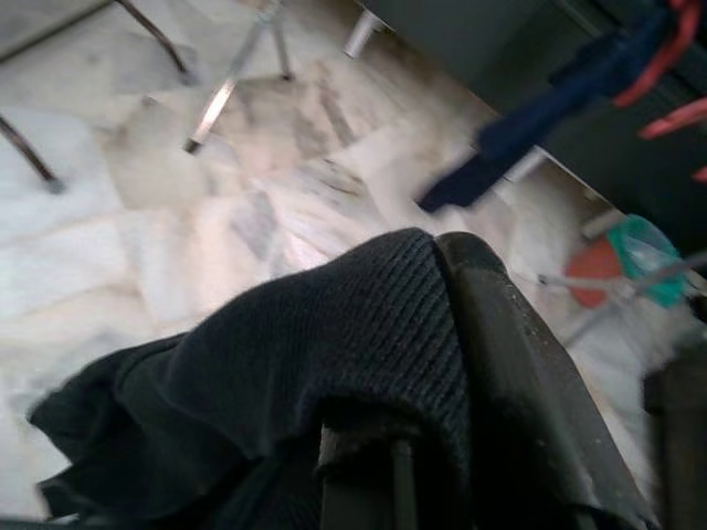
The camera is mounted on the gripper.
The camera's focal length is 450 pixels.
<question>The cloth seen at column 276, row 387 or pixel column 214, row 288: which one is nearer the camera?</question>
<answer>The cloth seen at column 276, row 387.</answer>
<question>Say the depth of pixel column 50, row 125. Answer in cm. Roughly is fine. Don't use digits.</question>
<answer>Ninety-five centimetres.</answer>
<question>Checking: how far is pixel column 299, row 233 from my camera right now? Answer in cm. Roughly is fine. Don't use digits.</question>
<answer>One hundred twelve centimetres.</answer>
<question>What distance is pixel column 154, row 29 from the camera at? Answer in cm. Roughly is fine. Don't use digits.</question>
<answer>One hundred seven centimetres.</answer>
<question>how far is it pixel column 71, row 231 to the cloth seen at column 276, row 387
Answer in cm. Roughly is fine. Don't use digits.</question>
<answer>Ninety-nine centimetres.</answer>
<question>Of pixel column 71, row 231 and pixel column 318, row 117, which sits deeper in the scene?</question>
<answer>Pixel column 318, row 117.</answer>
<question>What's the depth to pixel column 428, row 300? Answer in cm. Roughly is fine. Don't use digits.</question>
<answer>Six centimetres.</answer>
